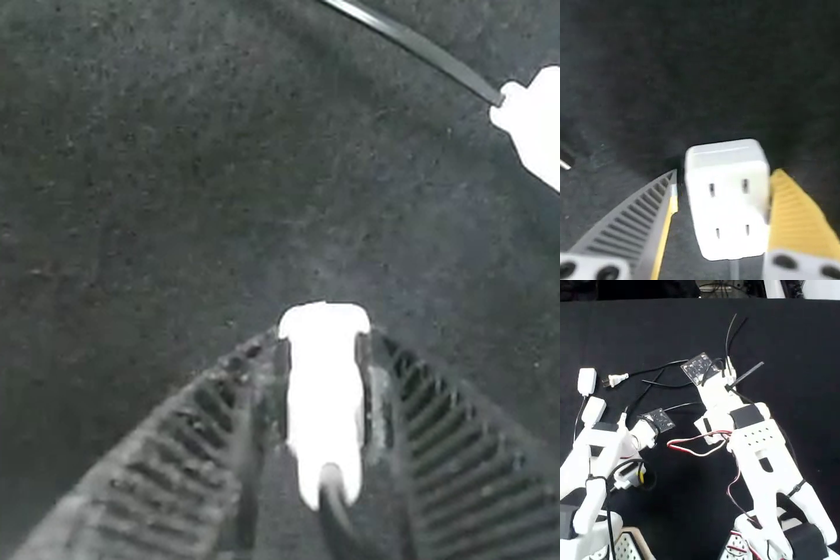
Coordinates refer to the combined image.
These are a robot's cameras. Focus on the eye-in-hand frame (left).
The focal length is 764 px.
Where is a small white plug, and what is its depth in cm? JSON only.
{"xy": [326, 422], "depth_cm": 11.9}
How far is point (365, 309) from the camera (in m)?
0.193
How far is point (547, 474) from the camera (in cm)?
9.5
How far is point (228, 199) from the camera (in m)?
0.189
